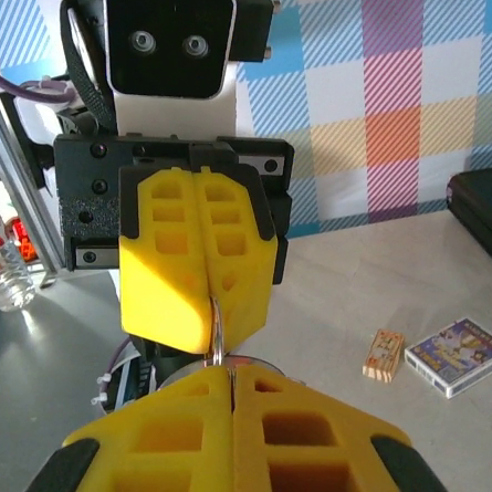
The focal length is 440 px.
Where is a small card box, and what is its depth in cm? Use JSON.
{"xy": [461, 352], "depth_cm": 44.0}
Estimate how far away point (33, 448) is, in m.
0.459
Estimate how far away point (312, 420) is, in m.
0.071
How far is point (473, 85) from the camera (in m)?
0.662
